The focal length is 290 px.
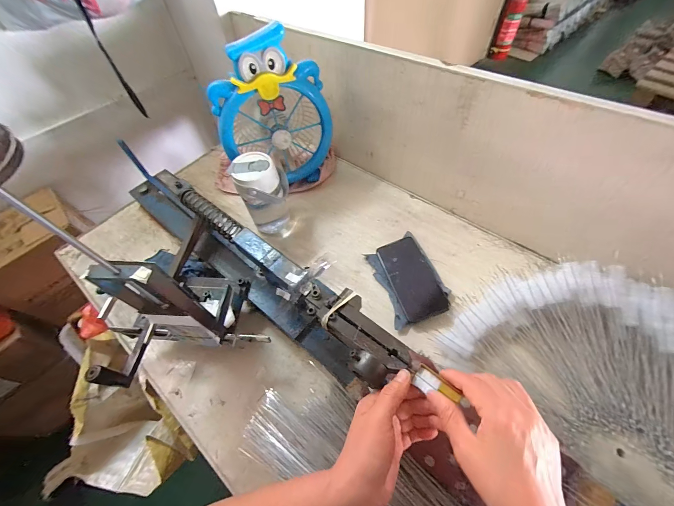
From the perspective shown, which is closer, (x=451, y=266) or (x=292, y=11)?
(x=451, y=266)

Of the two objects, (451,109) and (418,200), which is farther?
(418,200)

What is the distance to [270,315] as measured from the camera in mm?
479

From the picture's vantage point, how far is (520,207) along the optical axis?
0.526 meters

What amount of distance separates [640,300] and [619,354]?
86 mm

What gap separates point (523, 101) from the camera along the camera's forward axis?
41.3 centimetres

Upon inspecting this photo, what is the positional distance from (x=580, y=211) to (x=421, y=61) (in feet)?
1.136

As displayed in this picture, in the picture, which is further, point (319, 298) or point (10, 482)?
point (10, 482)

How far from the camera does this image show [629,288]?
0.442 m

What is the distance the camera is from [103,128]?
2.710ft

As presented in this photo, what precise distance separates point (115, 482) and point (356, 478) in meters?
0.517

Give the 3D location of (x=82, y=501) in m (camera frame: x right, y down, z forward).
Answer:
(-0.920, 0.899, 1.055)

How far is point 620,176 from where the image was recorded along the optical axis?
1.305ft

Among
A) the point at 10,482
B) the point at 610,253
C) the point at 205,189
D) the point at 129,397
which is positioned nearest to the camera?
the point at 610,253

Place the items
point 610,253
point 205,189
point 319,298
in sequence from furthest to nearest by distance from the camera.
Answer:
point 205,189 → point 610,253 → point 319,298

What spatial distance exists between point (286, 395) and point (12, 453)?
3.824 feet

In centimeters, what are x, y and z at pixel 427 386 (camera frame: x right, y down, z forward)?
(9.5, 14.0, 30.6)

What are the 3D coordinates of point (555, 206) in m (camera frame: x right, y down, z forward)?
(0.360, -0.077, 0.481)

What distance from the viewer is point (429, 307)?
19.74 inches

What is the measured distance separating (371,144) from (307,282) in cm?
41.3

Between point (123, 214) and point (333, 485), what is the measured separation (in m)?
0.726

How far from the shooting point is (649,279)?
0.437 meters

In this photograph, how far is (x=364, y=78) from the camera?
0.558 meters
